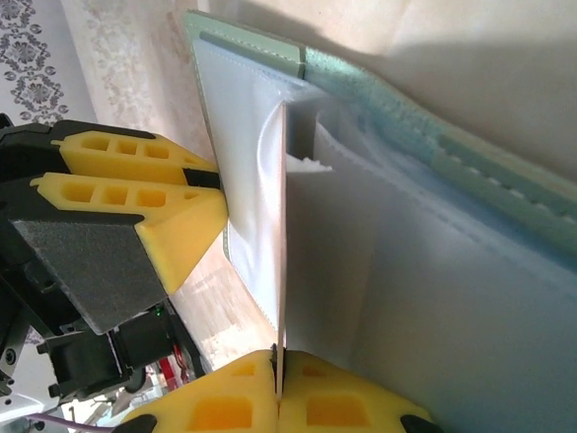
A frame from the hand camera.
What's the depth to the spot at x=375, y=373?
A. 100 millimeters
B. 55 millimeters
-> A
What's the depth of the spot at x=213, y=251 in this frame?
A. 215 millimeters
B. 432 millimeters
C. 107 millimeters
-> A
Estimate the distance from the camera to the spot at x=270, y=83.
A. 203 millimeters
B. 93 millimeters
C. 440 millimeters
-> B
The spot at x=479, y=268 or the spot at x=265, y=194, which one's closer?
A. the spot at x=479, y=268
B. the spot at x=265, y=194
-> A
